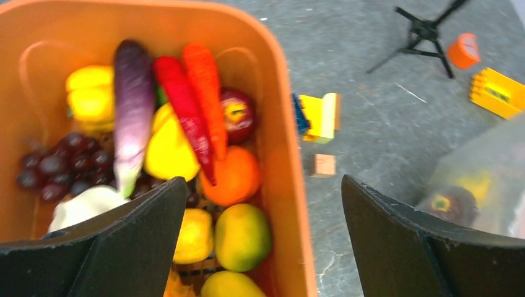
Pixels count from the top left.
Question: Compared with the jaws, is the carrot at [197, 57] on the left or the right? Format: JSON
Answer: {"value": "left"}

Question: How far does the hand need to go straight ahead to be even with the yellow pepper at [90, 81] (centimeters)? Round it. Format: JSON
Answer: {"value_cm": 17}

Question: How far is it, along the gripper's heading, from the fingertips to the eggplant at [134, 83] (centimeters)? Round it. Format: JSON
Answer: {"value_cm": 15}

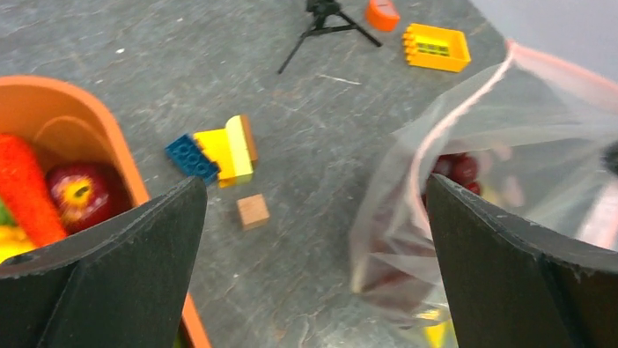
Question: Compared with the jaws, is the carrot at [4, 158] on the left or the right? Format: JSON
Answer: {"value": "left"}

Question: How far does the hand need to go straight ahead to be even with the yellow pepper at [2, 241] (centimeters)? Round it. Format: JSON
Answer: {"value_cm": 4}

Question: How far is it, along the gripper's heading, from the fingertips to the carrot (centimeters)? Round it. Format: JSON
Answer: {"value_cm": 10}

